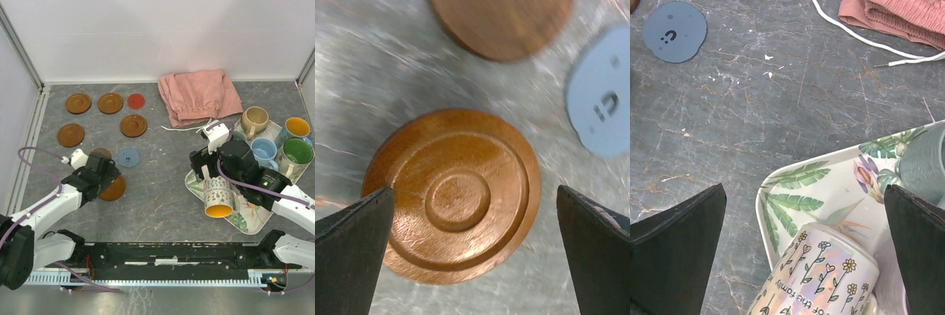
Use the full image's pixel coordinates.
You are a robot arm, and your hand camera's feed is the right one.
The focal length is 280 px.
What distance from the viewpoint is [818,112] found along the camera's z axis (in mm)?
357

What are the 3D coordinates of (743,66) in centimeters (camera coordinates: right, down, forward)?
(-5.7, -11.9, 37.2)

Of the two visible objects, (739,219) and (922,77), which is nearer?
(739,219)

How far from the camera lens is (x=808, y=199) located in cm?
33.0

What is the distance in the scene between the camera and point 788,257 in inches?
9.91

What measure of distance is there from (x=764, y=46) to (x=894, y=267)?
0.305 m

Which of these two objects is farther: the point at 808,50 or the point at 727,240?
the point at 808,50

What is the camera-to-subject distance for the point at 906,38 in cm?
37.2

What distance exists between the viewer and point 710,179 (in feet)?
1.127

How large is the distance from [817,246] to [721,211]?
122 millimetres

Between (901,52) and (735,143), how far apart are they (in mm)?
248

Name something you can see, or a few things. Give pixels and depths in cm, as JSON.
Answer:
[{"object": "flowered cup", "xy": [819, 276], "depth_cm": 22.7}, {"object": "leaf-patterned tray", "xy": [806, 190], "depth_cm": 33.3}]

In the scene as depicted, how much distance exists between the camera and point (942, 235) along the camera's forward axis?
0.083 m

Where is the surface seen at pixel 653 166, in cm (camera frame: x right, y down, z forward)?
(-15.8, 1.1, 34.8)

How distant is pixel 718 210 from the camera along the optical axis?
0.140m

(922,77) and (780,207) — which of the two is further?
(922,77)

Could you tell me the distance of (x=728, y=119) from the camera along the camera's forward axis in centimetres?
35.8

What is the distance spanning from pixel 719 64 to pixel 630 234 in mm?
324
